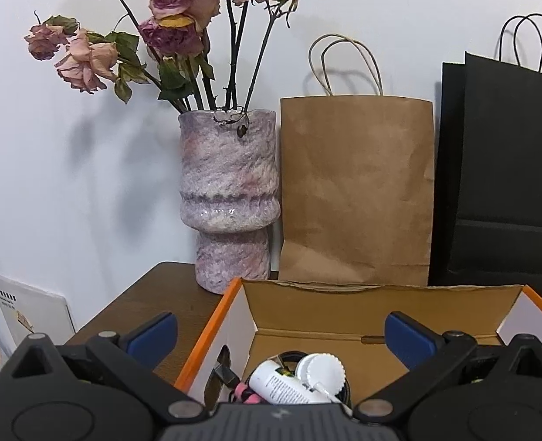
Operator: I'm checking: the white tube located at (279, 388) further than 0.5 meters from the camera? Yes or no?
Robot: No
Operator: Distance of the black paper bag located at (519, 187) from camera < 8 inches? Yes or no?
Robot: No
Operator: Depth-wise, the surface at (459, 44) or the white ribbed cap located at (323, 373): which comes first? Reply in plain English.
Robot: Of the surface at (459, 44) and the white ribbed cap located at (323, 373), the one in front from the camera's view is the white ribbed cap located at (323, 373).
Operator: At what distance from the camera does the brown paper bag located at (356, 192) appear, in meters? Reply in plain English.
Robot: Along the camera's viewing axis, the brown paper bag located at (356, 192) is 0.399 meters out.
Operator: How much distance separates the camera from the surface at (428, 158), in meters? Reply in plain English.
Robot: The range from the camera to the surface at (428, 158) is 0.378 meters.
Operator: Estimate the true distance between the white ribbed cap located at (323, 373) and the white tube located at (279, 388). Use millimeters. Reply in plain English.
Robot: The real-world distance between the white ribbed cap located at (323, 373) and the white tube located at (279, 388) is approximately 40 millimeters.
